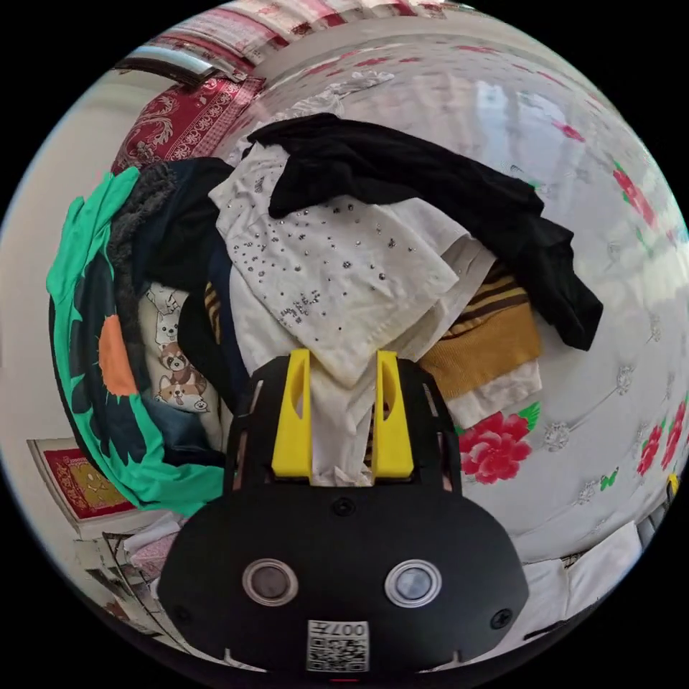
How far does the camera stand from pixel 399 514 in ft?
0.142
